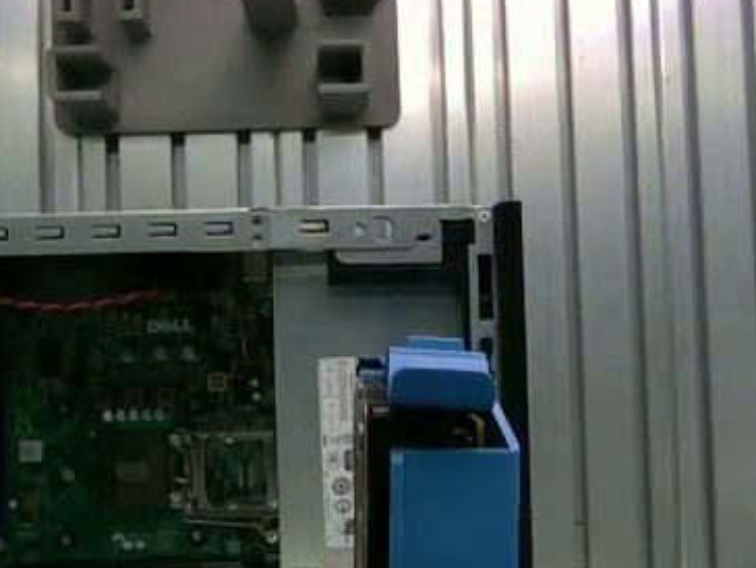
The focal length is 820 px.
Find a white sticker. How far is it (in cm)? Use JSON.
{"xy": [334, 370], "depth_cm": 33.8}
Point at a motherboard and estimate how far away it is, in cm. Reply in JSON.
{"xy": [67, 417], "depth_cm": 46.9}
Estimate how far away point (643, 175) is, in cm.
50.7
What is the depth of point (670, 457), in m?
0.50
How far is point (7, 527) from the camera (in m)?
0.47
